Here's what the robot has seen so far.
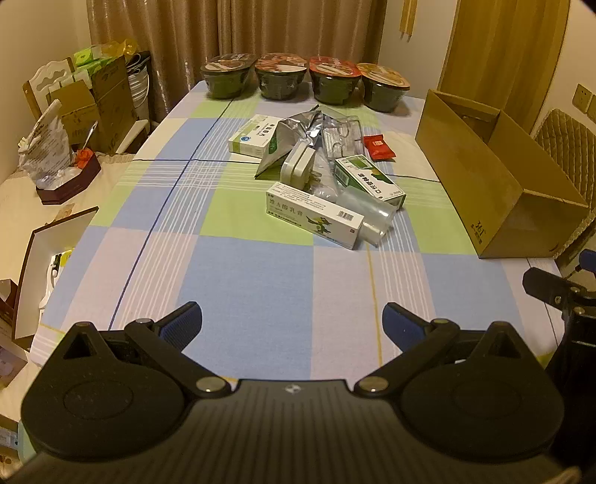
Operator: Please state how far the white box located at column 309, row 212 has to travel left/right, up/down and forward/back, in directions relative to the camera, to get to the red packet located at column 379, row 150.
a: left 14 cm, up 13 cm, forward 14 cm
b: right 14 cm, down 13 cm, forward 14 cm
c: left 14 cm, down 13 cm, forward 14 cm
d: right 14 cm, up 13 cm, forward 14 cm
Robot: d
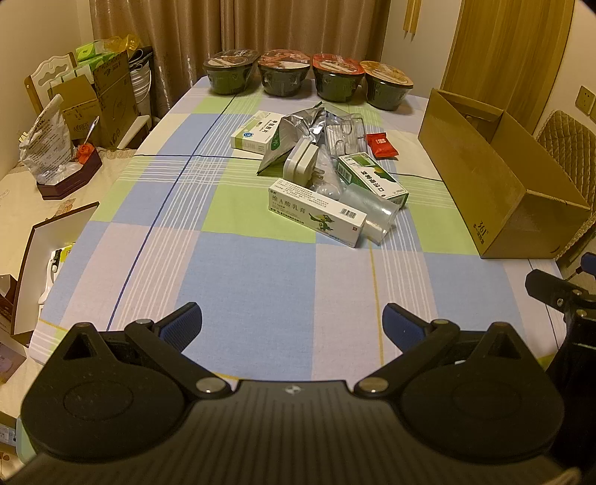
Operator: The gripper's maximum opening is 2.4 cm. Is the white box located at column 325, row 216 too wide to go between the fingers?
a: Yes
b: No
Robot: a
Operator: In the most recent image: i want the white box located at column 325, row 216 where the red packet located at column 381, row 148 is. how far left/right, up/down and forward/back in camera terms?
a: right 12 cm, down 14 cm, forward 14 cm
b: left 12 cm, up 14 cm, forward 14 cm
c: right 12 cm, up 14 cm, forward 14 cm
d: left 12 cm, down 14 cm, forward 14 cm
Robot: c
